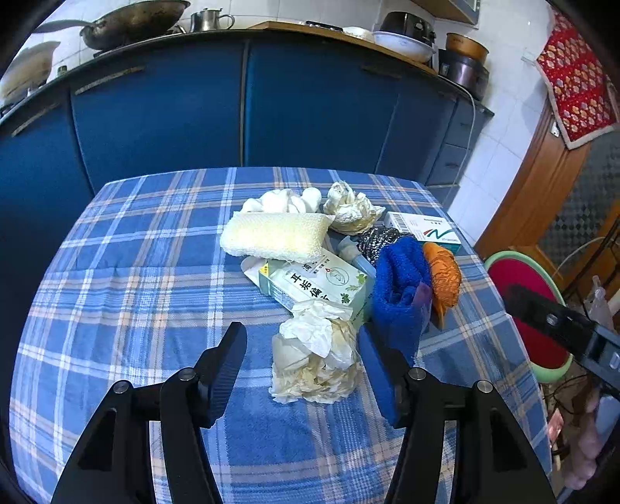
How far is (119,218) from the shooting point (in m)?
0.238

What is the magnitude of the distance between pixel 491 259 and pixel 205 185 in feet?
1.514

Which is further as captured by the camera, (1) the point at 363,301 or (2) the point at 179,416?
(1) the point at 363,301

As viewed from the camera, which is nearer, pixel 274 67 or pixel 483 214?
pixel 274 67

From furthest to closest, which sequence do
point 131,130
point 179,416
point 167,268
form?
point 131,130 > point 167,268 > point 179,416

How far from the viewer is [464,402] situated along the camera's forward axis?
6.0cm

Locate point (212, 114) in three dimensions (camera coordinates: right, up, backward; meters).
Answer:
(-0.197, 0.319, -0.409)

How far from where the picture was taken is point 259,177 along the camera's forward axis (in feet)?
1.044

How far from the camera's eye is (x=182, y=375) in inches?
2.82

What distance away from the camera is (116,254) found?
0.656ft

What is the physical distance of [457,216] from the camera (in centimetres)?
125.1

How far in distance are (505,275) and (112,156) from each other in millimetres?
833

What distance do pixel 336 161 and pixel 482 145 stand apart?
0.980 meters

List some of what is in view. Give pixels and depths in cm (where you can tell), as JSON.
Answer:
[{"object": "orange bag", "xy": [444, 277], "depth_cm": 15.3}, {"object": "crumpled white tissue wad", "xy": [316, 355], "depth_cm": 11.3}, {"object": "wooden door", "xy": [554, 186]}, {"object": "wok", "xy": [128, 19]}, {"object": "green medicine box", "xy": [318, 287], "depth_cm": 17.1}, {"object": "yellow sponge", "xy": [273, 234], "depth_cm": 17.0}]

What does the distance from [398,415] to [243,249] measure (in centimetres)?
14.8

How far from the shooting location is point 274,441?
0.392 ft

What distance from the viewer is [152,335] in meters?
0.154

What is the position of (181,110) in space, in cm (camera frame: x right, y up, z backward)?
(-25.2, 31.5, -36.6)
